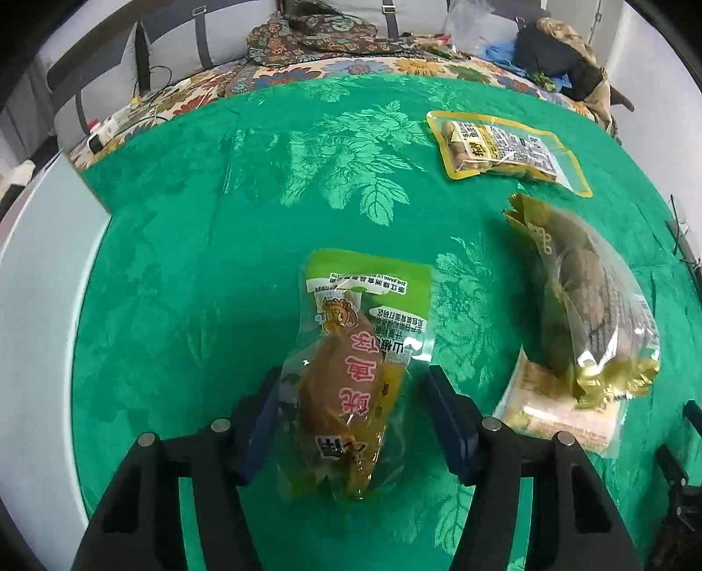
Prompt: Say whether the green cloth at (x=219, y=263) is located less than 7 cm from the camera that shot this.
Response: Nope.

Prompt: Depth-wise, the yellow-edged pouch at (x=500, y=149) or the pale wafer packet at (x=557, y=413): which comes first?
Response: The pale wafer packet is the nearer one.

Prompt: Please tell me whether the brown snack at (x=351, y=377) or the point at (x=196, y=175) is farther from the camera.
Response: The point at (x=196, y=175) is the farther one.

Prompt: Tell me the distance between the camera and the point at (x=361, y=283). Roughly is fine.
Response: Roughly 13 cm from the viewpoint.

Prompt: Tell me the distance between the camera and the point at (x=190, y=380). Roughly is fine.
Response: It's roughly 12 cm from the lens.

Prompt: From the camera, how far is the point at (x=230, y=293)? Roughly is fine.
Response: 14 cm, roughly.

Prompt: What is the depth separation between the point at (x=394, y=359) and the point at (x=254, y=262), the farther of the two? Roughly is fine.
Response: The point at (x=254, y=262) is farther by 4 cm.

